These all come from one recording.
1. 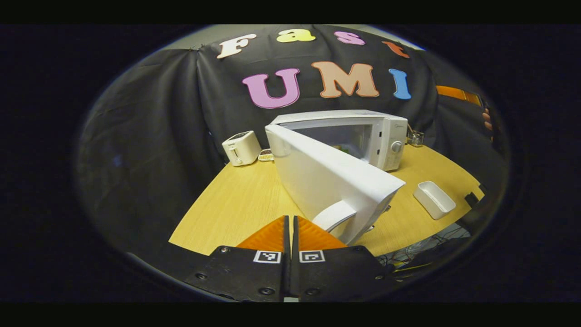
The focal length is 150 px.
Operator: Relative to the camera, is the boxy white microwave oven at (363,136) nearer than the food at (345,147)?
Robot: Yes
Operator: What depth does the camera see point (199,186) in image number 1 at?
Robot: 72.5 cm or so.
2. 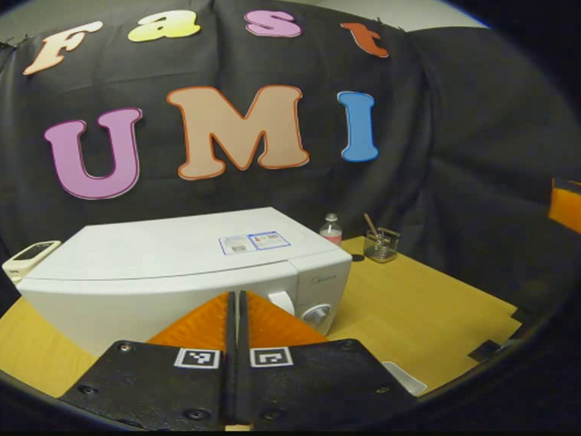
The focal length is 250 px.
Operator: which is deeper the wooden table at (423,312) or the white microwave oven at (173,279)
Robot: Probably the wooden table.
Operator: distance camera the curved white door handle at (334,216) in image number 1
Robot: 13.0 cm.
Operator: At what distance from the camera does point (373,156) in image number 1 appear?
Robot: Depth: 43.8 cm.
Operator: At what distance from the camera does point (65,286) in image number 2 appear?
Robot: 14.7 cm or so.
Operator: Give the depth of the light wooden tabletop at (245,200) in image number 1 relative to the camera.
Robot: Around 44.0 cm.
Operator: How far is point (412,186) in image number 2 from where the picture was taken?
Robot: Roughly 80.5 cm from the viewpoint.
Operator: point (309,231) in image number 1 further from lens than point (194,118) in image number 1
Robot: No
